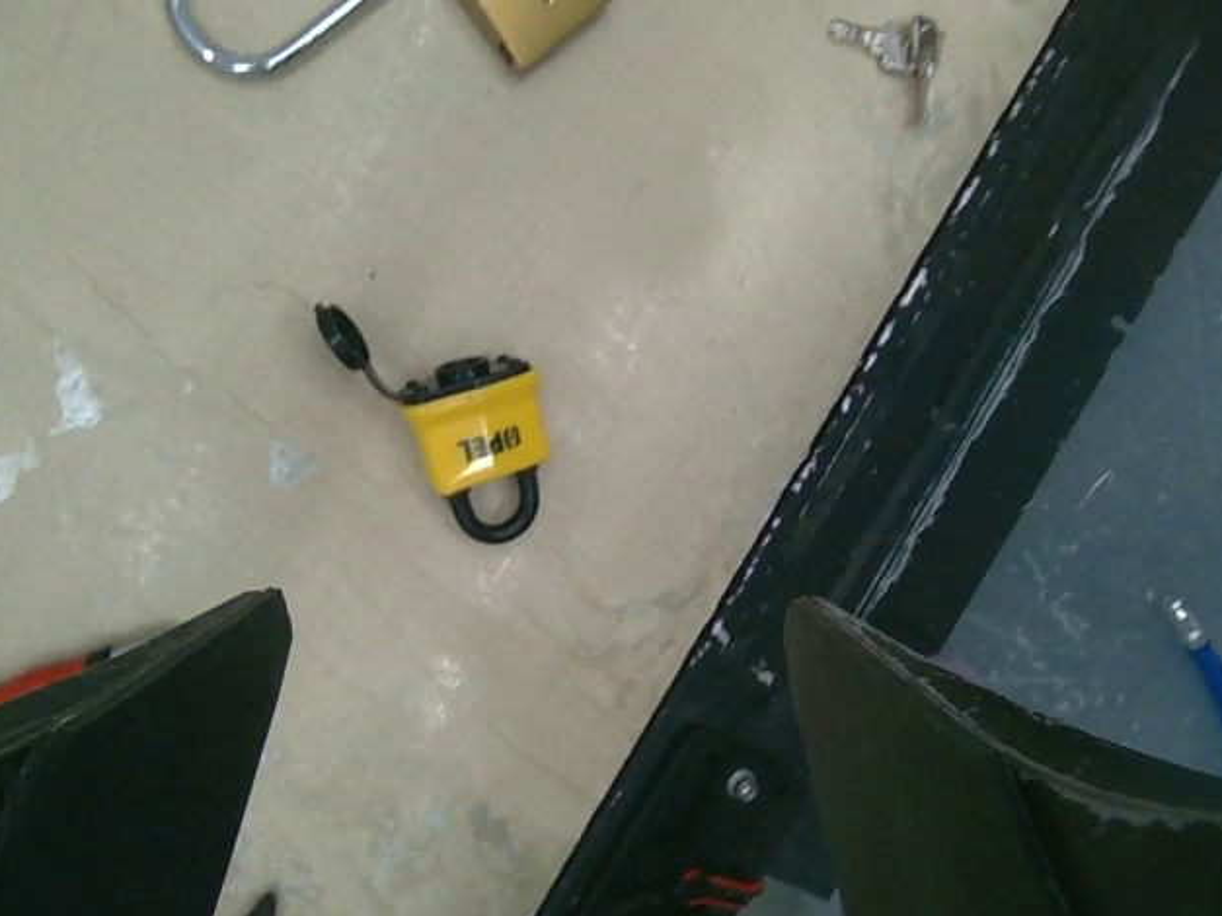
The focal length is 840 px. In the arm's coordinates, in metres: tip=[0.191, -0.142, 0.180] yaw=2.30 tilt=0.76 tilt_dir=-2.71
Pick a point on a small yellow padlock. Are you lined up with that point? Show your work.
Small yellow padlock: pixel (470, 408)
Going straight down, the gripper lands at: (434, 491)
Offset right in the image ≈ 0.011 m
Offset up in the image ≈ 0.029 m
Image right, in the arm's axes = (cos(yaw), sin(yaw)) = (cos(2.30), sin(2.30)) = (-0.666, 0.746)
Image up, in the arm's axes = (-sin(yaw), cos(yaw)) = (-0.746, -0.666)
Move = offset right × image right + offset up × image up = 0.011 × (-0.666, 0.746) + 0.029 × (-0.746, -0.666) = (-0.029, -0.011) m
Goal = tip + move = (0.191, -0.142) + (-0.029, -0.011) = (0.162, -0.153) m
Length of the move = √((-0.029)² + (-0.011)²) = 0.031 m
Lined up (within 0.02 m)? 0.031 ≥ 0.02, so no
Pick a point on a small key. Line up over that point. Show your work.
Small key: pixel (907, 43)
Going straight down, the gripper lands at: (434, 491)
Offset right in the image ≈ 0.193 m
Offset up in the image ≈ 0.174 m
Image right, in the arm's axes = (cos(yaw), sin(yaw)) = (cos(2.30), sin(2.30)) = (-0.666, 0.746)
Image up, in the arm's axes = (-sin(yaw), cos(yaw)) = (-0.746, -0.666)
Move = offset right × image right + offset up × image up = 0.193 × (-0.666, 0.746) + 0.174 × (-0.746, -0.666) = (-0.258, 0.028) m
Goal = tip + move = (0.191, -0.142) + (-0.258, 0.028) = (-0.067, -0.114) m
Length of the move = √((-0.258)² + 0.028²) = 0.260 m
Lined up before the move (within 0.02 m)? 0.260 ≥ 0.02, so no
